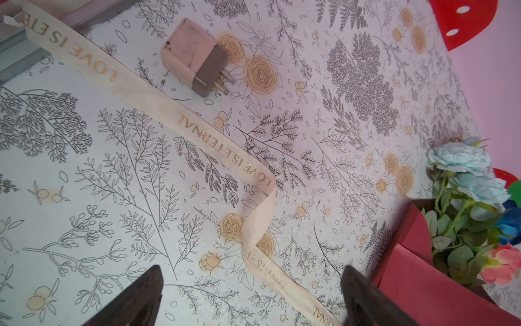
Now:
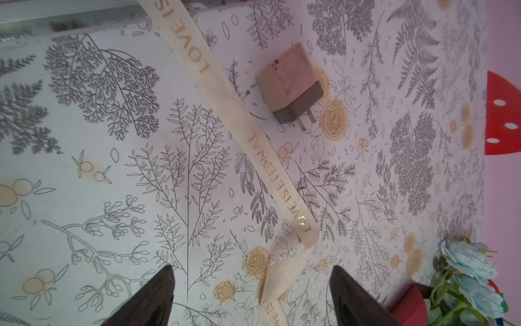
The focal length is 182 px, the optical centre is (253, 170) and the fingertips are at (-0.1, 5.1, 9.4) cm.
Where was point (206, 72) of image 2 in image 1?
[117, 78]
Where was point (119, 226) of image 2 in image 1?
[90, 234]
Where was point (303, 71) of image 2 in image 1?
[197, 41]
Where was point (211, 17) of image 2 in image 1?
[103, 30]
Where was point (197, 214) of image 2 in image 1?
[157, 202]
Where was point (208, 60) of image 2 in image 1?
[114, 68]
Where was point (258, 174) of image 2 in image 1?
[201, 149]
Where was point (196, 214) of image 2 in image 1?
[155, 203]
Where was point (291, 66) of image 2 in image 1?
[184, 41]
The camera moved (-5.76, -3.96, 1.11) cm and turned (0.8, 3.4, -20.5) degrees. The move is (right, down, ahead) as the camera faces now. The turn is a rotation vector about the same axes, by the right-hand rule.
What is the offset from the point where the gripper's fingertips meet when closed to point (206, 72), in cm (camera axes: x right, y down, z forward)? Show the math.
Match in image 1: (117, 78)
Lens distortion: small
Corrected for the turn = (117, 78) rotated by (-0.8, -3.4, 20.5) degrees = (144, 32)
Shift in x = 144 − 206 = -62 px
Pixels from centre = 144 − 253 = -109 px
Depth = (focal length × move right − pixels from centre × move ahead) ÷ shift = (182 × (-5.76) − (-109) × 1.11) ÷ (-62) = (-1048.32 − (-120.99)) ÷ (-62) = -927.33 ÷ (-62) = 15.0 cm
Right of the camera ≈ -3.8 cm
Down from the camera ≈ -7.5 cm
Offset = (right, down, depth) − fingertips = (-3.8, -7.5, 15.0) − (-0.1, 5.1, 9.4) = (-3.7, -12.6, 5.6) cm
Is that point where the fingertips would close? no
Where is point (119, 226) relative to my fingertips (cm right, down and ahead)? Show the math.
Match in image 1: (90, 234)
Lens distortion: small
Corrected for the turn = (90, 234) rotated by (-0.8, -3.4, 20.5) degrees = (55, 174)
Shift in x = 55 − 119 = -64 px
Pixels from centre = 55 − 253 = -198 px
Depth = (focal length × move right − pixels from centre × move ahead) ÷ shift = (182 × (-5.76) − (-198) × 1.11) ÷ (-64) = (-1048.32 − (-219.78)) ÷ (-64) = -828.54 ÷ (-64) = 12.9 cm
Right of the camera ≈ -9.5 cm
Down from the camera ≈ 3.7 cm
Offset = (right, down, depth) − fingertips = (-9.5, 3.7, 12.9) − (-0.1, 5.1, 9.4) = (-9.4, -1.4, 3.5) cm
Is that point where the fingertips would close? no
